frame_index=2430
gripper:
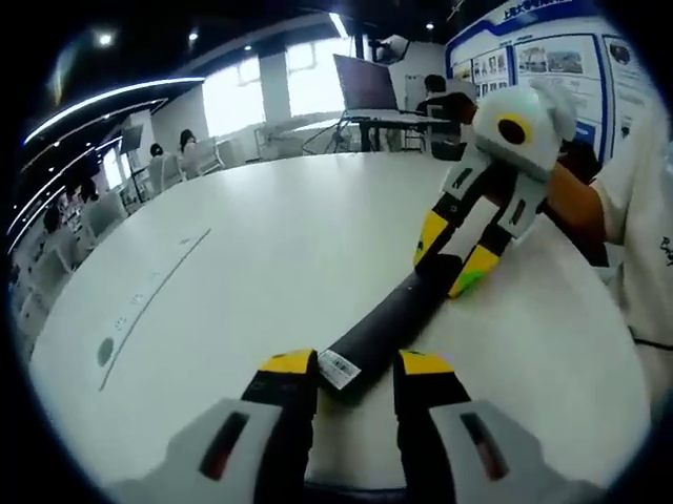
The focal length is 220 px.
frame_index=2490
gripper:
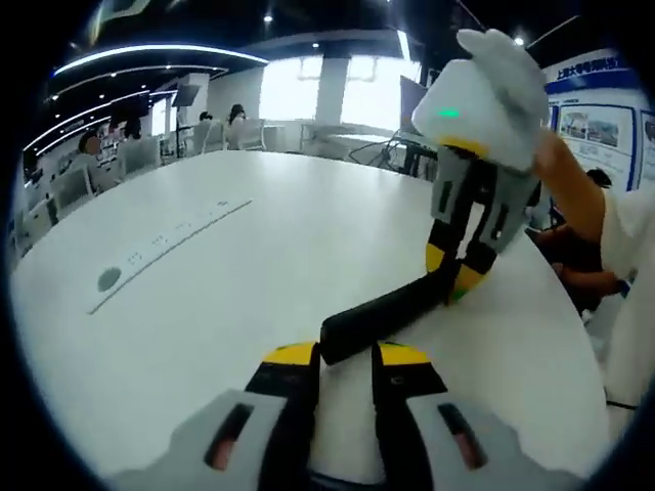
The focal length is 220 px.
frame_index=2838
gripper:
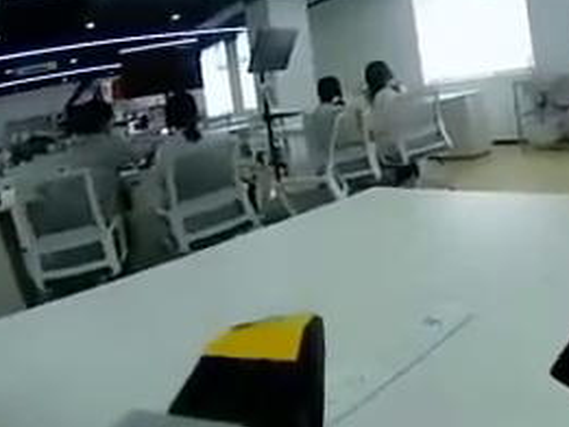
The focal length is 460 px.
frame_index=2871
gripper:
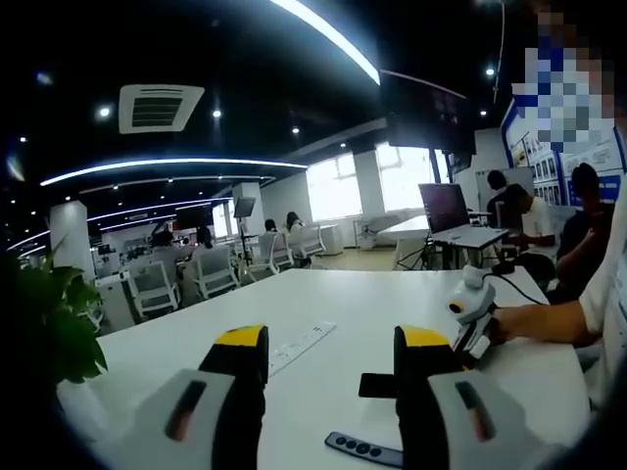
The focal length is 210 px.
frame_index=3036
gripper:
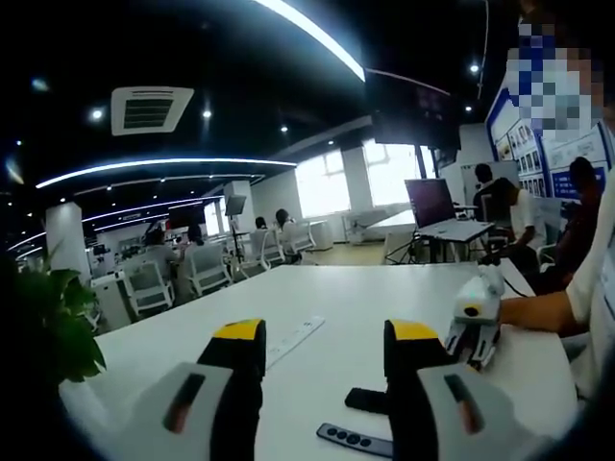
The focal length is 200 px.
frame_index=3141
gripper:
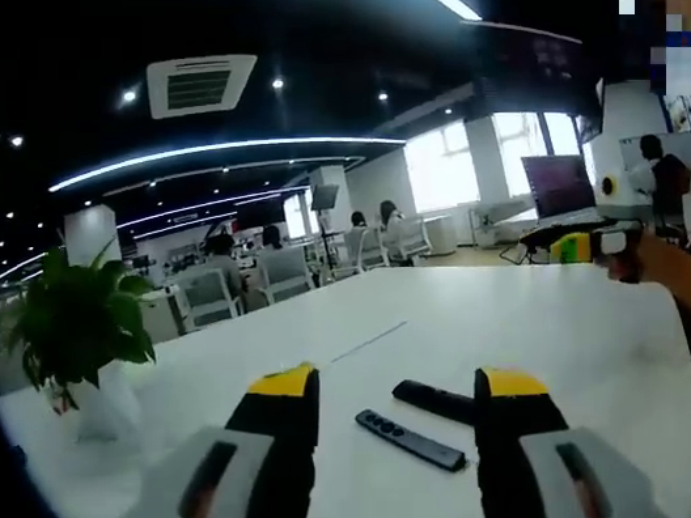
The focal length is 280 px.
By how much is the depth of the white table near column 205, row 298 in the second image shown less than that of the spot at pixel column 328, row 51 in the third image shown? 6.285 m
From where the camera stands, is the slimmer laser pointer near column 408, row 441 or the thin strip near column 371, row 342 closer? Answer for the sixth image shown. the slimmer laser pointer
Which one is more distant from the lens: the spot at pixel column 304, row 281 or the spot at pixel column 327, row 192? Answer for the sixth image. the spot at pixel column 327, row 192
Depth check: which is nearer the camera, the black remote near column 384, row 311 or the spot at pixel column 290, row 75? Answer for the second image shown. the black remote near column 384, row 311
